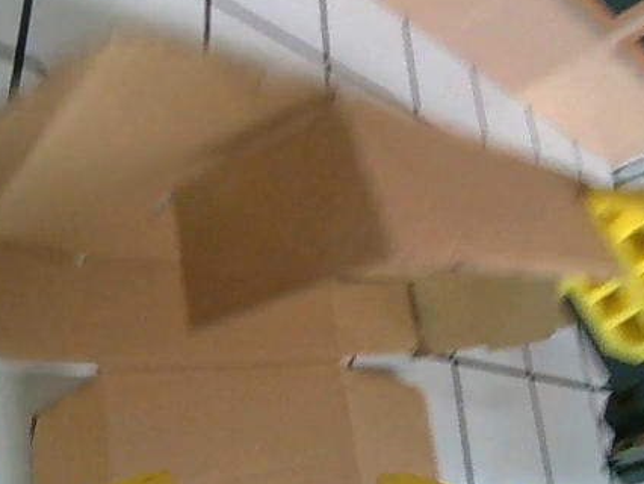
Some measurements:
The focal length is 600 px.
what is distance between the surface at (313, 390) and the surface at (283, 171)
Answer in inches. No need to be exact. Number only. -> 7
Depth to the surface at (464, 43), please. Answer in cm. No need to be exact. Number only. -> 57
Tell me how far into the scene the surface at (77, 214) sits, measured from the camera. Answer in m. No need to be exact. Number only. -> 0.20
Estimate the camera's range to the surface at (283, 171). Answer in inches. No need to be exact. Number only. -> 6
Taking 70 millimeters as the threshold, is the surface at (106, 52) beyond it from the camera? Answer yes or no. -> yes
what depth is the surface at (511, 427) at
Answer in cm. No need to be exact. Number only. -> 43
